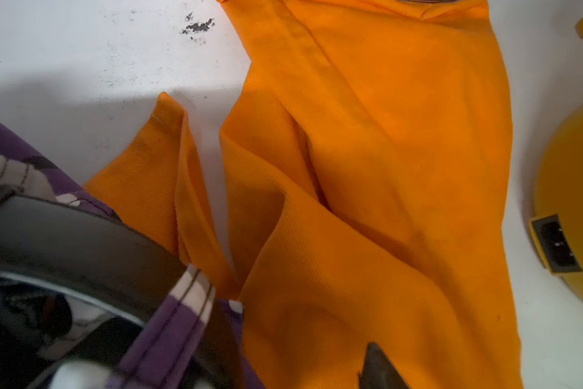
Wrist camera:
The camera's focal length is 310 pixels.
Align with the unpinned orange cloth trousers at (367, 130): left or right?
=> right
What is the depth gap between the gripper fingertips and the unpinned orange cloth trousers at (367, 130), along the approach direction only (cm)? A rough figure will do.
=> 11
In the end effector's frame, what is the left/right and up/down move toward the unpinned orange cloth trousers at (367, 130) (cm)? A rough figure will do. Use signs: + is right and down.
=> (5, -3)
